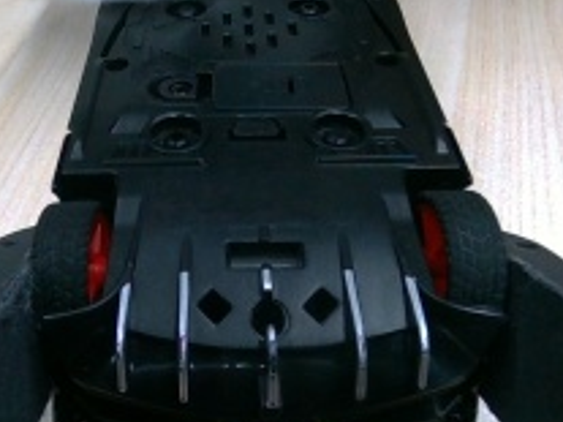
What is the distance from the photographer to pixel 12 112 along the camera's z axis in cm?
15.5

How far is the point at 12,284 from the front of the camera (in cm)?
6.8

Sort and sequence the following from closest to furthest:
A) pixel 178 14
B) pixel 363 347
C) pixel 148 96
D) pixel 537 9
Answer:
pixel 363 347 < pixel 148 96 < pixel 178 14 < pixel 537 9

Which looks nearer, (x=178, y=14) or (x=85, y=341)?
(x=85, y=341)

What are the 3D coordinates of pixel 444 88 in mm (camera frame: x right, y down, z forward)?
(41, -32, 160)

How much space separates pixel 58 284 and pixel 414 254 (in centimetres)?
4.5

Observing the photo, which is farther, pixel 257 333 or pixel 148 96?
pixel 148 96

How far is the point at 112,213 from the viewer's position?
0.272 feet

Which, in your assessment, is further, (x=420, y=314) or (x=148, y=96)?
(x=148, y=96)

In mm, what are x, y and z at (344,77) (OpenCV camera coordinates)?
(10, -22, 101)

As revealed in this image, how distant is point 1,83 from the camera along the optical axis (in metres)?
0.161

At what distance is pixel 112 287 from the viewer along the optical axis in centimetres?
7.0

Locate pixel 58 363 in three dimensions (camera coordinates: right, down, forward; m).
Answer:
(-0.029, 0.020, 0.074)

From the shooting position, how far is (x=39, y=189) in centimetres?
14.1

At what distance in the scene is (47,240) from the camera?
0.244 ft

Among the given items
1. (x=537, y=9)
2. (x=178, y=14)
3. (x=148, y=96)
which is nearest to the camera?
(x=148, y=96)

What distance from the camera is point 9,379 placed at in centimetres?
6.5

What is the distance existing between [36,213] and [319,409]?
3.75 inches

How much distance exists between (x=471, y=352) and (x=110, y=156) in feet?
0.182

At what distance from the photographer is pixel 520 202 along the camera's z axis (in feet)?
0.463

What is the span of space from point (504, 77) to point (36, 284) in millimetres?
133

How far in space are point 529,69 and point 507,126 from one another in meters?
0.021
